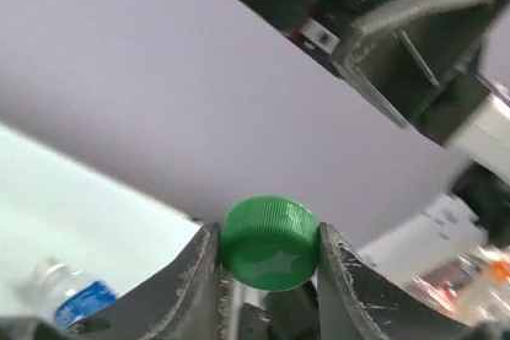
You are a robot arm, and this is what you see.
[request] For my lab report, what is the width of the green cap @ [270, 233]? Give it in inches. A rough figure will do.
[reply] Probably around 1 inch.
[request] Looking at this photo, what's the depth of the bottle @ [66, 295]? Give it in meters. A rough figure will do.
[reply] Close to 0.49 meters.
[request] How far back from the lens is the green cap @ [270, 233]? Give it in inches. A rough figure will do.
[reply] The green cap @ [270, 233] sits about 5 inches away.
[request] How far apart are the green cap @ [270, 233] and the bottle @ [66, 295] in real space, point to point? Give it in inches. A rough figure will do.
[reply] ~17 inches
